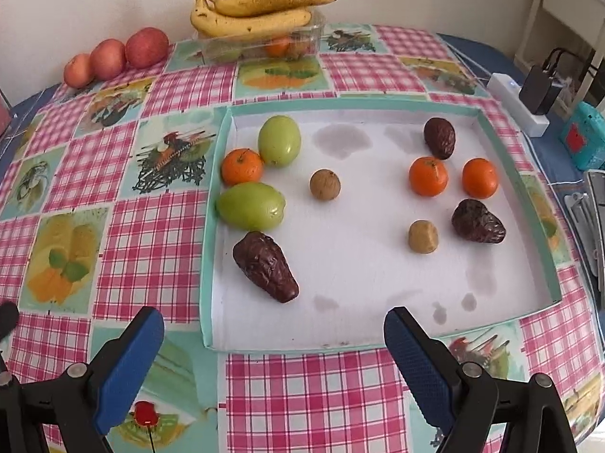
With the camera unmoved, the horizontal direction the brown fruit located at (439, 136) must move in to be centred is left.
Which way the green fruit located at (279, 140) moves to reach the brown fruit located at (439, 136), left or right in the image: right.
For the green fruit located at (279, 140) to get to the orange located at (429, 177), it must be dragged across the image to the right.
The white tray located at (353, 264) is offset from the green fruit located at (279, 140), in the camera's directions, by 0.055 meters right, 0.102 meters down and 0.025 meters back.
